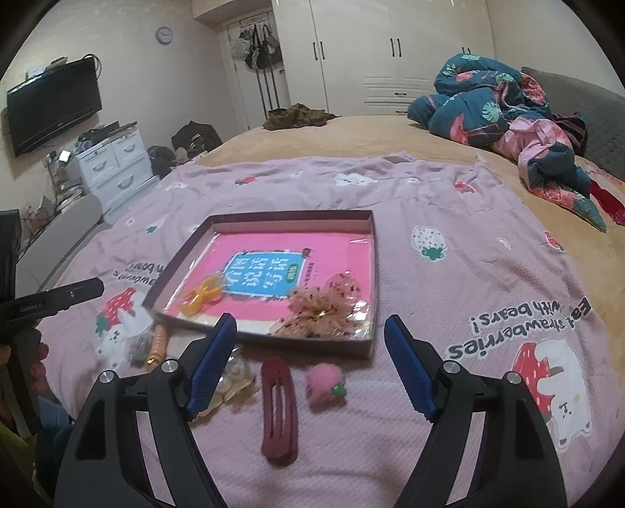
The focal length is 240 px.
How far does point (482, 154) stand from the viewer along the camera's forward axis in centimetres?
68.8

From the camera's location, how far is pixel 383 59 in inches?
69.29

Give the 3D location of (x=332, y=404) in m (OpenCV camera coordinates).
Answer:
(0.020, 0.137, 0.192)

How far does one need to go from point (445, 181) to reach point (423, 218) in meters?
0.180

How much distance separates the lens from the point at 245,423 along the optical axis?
0.184 m

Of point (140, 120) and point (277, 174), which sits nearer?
point (277, 174)

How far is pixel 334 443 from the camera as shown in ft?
0.523

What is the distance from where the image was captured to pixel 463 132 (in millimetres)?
784

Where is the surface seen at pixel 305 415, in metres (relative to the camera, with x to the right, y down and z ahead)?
(-0.004, 0.147, 0.186)

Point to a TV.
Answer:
(50, 105)

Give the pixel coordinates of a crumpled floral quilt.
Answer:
[508,117]

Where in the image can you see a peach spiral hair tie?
[158, 344]

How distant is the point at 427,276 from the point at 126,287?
1.680 ft

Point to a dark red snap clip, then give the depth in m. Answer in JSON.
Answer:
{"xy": [278, 406], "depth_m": 0.195}

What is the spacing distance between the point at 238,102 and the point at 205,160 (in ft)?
8.582

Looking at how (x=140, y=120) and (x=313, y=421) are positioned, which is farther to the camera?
(x=140, y=120)

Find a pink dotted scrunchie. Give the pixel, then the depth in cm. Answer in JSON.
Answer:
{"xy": [320, 308], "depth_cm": 26.0}

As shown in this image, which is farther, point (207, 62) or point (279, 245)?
point (207, 62)

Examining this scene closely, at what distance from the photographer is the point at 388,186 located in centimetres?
49.4

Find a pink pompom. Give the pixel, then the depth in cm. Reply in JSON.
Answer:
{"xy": [324, 384], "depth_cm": 18.4}

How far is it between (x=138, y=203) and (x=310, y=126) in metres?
1.065

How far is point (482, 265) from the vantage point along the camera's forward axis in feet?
0.911

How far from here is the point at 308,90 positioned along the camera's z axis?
216.6cm
